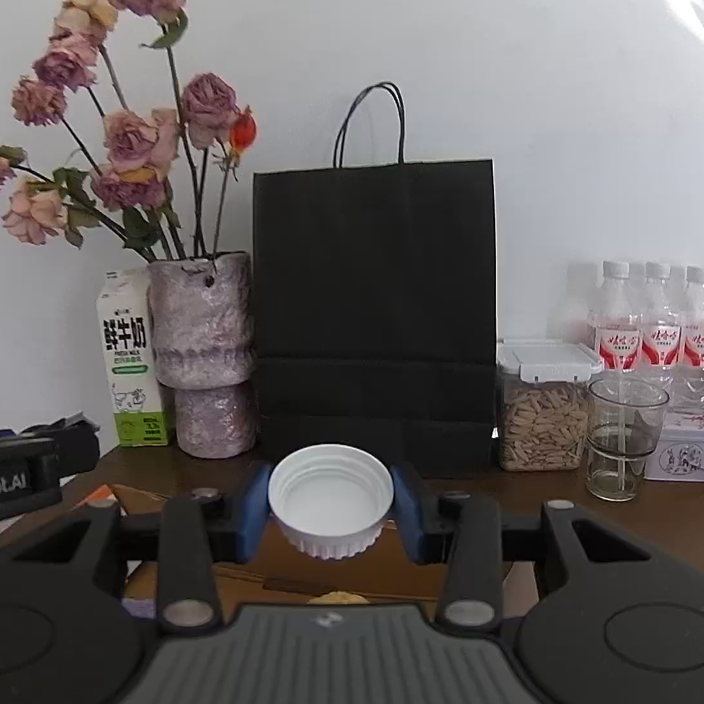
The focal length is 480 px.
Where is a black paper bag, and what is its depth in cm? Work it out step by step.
Location: (374, 308)
Opposite edges: (254, 279), (495, 279)
Apparent span = 495 - 254 = 241 px
Actual span ≈ 24.6 cm
Depth = focal length × actual span / apparent span = 480 × 24.6 / 241 = 49.0 cm
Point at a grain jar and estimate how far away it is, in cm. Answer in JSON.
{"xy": [543, 404], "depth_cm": 46.0}
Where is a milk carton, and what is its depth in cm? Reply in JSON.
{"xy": [128, 359], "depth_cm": 57.2}
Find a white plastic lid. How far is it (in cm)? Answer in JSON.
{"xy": [331, 500], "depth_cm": 12.9}
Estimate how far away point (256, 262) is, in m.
0.495
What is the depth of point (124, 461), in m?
0.560
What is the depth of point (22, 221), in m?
0.412
